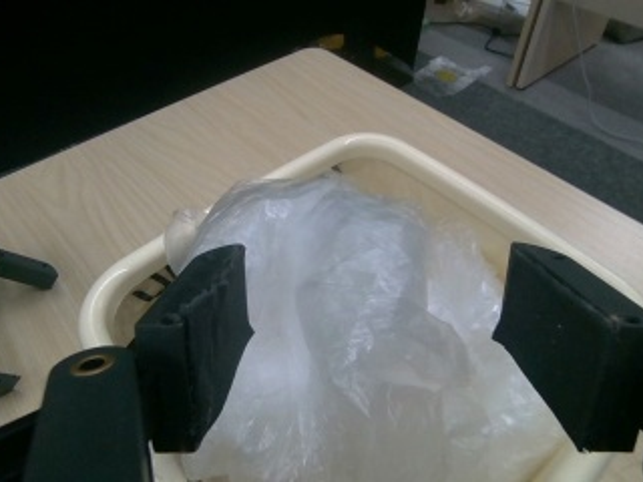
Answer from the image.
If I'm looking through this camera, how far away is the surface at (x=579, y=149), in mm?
It's 1362 mm away.
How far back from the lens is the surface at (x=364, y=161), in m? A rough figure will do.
About 0.22 m from the camera.
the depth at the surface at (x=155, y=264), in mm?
Approximately 177 mm.
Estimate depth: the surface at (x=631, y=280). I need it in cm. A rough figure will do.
Maybe 32 cm.
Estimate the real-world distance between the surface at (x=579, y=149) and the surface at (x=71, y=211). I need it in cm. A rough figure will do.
Around 145 cm, point to point.
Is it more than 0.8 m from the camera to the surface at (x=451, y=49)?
Yes
